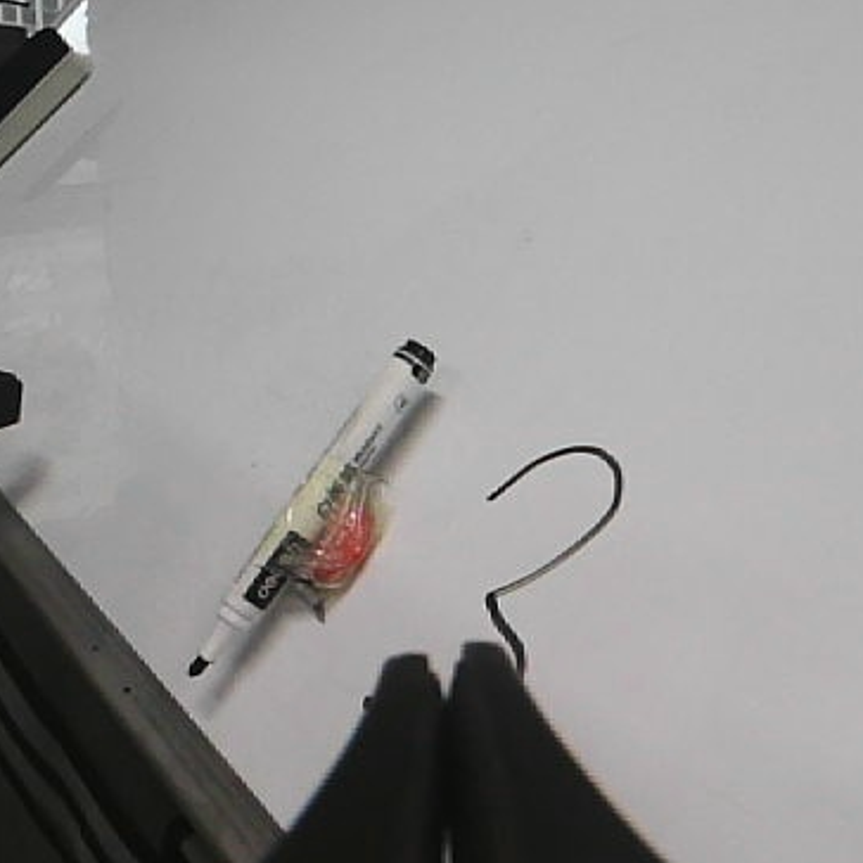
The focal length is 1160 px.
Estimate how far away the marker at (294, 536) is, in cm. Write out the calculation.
Actual size: about 13.6 cm
Edges: (196, 675), (426, 350)
Size in the image = sqrt((426 - 196)^2 + (675 - 350)^2) = 398 px
Distance from the camera = focal length * actual size / size in the image = 1160 * 13.6 / 398 = 39.6 cm
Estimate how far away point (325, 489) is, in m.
0.399
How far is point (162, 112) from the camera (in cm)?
71.5
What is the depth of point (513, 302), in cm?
43.2
